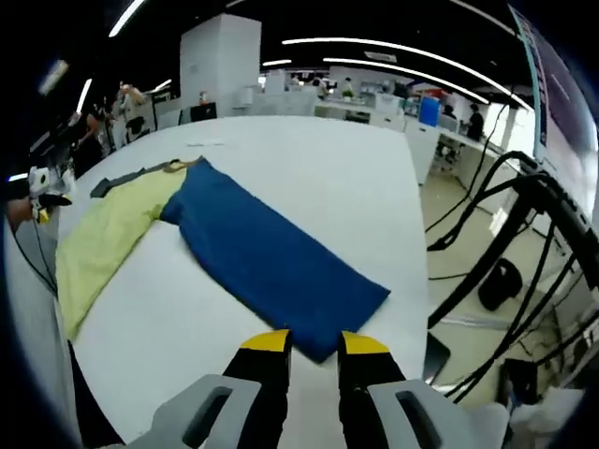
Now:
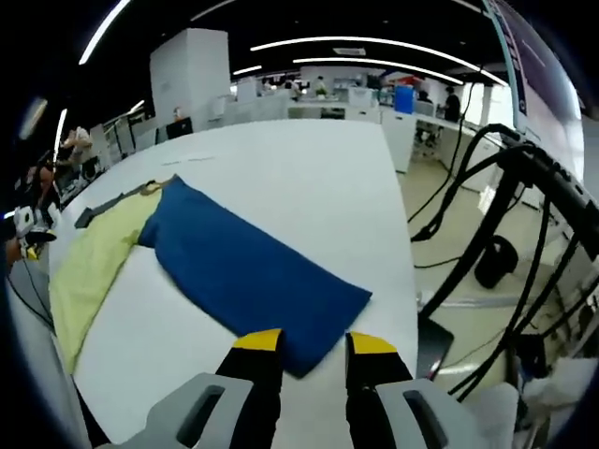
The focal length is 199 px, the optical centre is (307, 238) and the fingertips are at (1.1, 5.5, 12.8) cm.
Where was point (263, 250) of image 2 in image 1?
[286, 240]
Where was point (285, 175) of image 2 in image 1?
[312, 171]
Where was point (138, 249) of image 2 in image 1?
[159, 224]
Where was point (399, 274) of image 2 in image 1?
[414, 278]
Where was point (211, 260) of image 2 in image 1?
[237, 243]
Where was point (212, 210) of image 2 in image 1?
[239, 195]
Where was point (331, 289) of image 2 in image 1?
[350, 284]
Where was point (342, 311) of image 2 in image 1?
[359, 307]
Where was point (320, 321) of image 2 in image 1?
[340, 312]
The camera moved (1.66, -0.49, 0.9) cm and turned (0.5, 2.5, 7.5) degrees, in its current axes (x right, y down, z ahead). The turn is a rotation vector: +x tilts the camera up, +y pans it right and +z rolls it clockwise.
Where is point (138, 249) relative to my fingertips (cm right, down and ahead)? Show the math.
Same point in image 1: (159, 224)
Lens distortion: too large to triangulate
Depth by eye ≈ 19.5 cm
Right of the camera ≈ -22.9 cm
Down from the camera ≈ 1.5 cm
Offset = (right, down, depth) − fingertips = (-22.9, 1.5, 19.5) − (1.1, 5.5, 12.8) = (-24.0, -4.0, 6.7) cm
Between the fingers? no
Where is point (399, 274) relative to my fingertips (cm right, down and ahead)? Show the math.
Same point in image 1: (414, 278)
Lens distortion: too large to triangulate
Depth by eye ≈ 16.0 cm
Right of the camera ≈ 8.0 cm
Down from the camera ≈ 3.2 cm
Offset = (right, down, depth) − fingertips = (8.0, 3.2, 16.0) − (1.1, 5.5, 12.8) = (6.9, -2.3, 3.2) cm
Between the fingers? no
